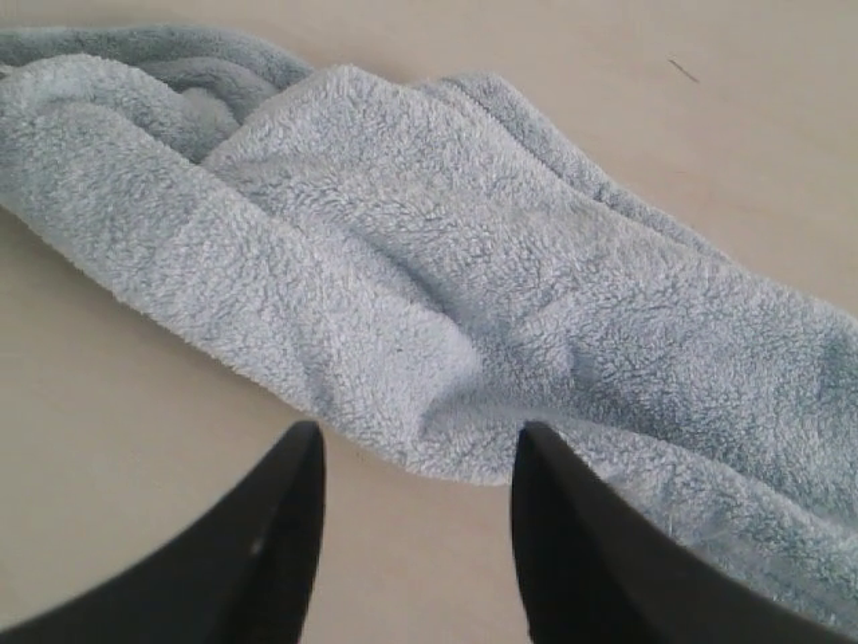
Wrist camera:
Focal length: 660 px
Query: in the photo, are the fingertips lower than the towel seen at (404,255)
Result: yes
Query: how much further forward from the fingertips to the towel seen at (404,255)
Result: about 12.3 centimeters
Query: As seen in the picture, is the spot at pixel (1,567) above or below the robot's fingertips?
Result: below
